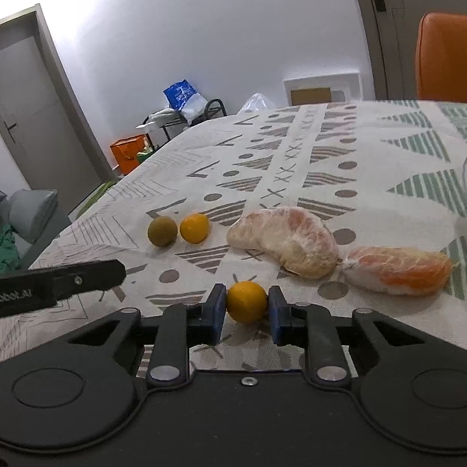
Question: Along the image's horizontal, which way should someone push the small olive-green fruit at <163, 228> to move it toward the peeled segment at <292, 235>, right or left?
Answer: right

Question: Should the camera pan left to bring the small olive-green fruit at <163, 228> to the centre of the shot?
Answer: yes

